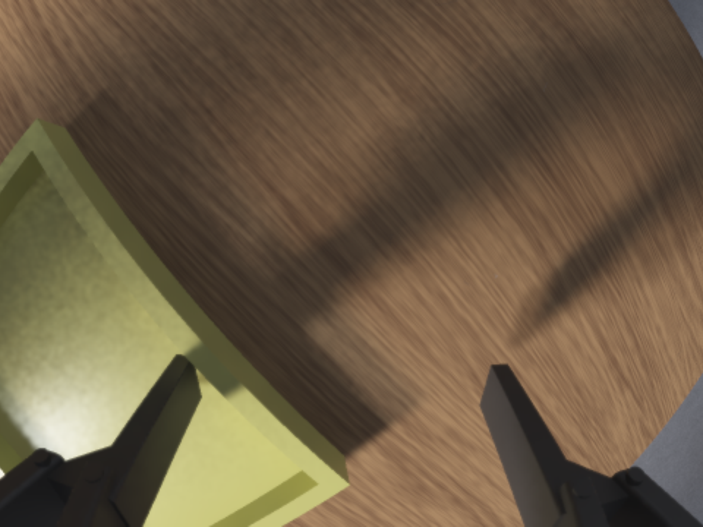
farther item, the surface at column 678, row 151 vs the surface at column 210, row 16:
the surface at column 678, row 151
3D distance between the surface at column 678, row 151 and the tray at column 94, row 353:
9.9 inches
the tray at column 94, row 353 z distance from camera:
4.1 inches
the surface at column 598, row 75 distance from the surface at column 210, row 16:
5.7 inches
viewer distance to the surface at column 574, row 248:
4.9 inches
